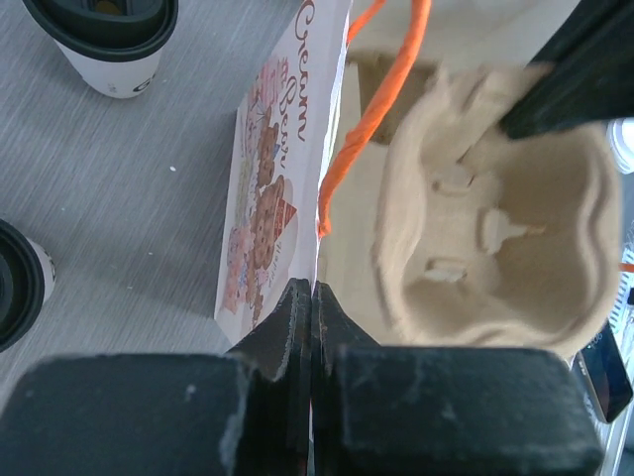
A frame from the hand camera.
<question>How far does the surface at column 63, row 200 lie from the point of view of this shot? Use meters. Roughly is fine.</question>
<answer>0.33 m</answer>
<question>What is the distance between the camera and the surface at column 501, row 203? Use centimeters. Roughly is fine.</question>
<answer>19 cm</answer>
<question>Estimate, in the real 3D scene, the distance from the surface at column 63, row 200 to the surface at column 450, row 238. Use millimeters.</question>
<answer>313 mm</answer>
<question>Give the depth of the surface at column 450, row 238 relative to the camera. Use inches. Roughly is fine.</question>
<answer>7 in</answer>
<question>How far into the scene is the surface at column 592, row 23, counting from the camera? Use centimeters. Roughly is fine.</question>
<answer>13 cm</answer>
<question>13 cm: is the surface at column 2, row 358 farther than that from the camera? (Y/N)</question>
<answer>Y</answer>
